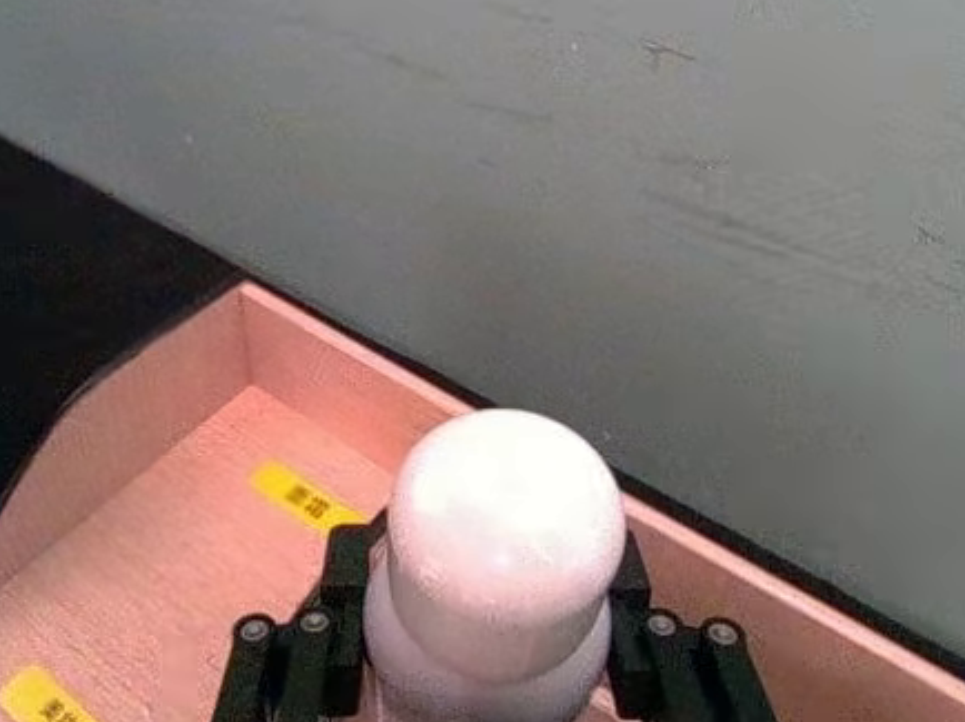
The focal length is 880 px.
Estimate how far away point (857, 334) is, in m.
0.332
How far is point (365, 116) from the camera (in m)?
0.425
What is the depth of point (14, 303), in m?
0.520
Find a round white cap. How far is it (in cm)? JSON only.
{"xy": [503, 512], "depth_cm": 11.8}
